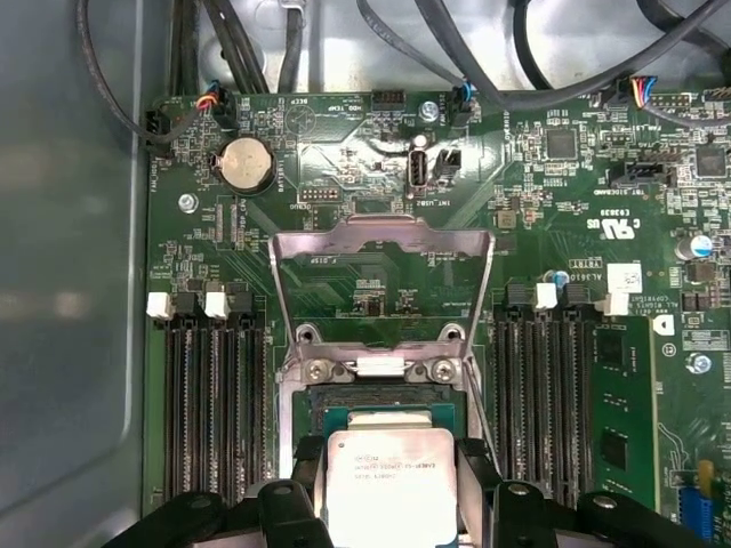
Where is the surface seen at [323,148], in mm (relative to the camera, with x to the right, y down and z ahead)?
(-15, -51, 177)

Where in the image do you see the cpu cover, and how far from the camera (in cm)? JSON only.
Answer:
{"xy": [383, 234], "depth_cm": 17.5}

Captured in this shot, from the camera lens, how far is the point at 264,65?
19.7cm

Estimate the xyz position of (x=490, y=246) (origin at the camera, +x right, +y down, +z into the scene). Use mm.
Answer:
(49, -13, 174)

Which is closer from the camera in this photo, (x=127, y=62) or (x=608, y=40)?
(x=127, y=62)

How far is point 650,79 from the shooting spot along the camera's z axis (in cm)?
15.8

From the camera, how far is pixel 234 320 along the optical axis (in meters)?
0.167

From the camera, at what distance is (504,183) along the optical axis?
0.576 feet

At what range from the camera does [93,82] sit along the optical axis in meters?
0.146

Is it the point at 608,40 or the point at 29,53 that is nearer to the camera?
the point at 29,53

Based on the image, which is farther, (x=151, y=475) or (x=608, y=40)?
(x=608, y=40)

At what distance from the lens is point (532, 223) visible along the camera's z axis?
0.572 ft

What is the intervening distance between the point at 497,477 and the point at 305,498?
5.1 cm

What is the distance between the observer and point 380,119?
7.01 inches

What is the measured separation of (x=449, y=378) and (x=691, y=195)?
11.8 centimetres

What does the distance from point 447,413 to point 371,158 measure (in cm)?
10.0

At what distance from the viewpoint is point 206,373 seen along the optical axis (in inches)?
6.68

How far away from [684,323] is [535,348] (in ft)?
0.195
